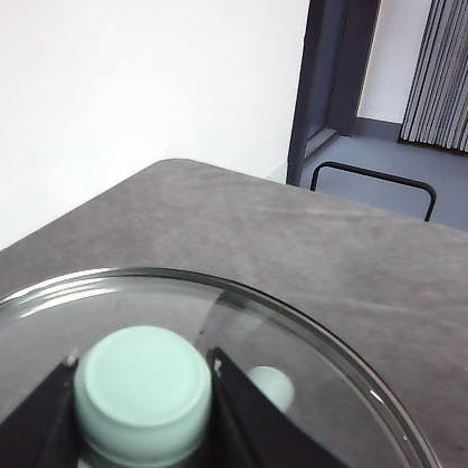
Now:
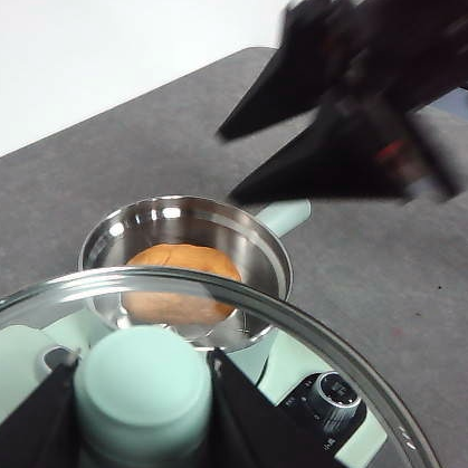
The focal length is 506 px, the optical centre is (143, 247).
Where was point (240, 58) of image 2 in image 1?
[154, 172]
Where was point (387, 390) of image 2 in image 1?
moved
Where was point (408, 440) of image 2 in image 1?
moved
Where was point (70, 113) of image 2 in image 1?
out of view
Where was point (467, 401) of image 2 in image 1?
out of view
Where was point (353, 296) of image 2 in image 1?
out of view
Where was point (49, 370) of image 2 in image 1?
moved
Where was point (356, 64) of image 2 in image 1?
moved
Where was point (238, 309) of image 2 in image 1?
moved
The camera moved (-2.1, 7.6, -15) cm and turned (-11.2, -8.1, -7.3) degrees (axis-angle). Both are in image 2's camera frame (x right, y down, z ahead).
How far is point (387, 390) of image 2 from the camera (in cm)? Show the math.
In image 1: it moved, so can't triangulate
Estimated depth ≈ 15.0 cm
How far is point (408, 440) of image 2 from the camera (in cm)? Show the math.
In image 1: it moved, so can't triangulate
Estimated depth ≈ 14.0 cm
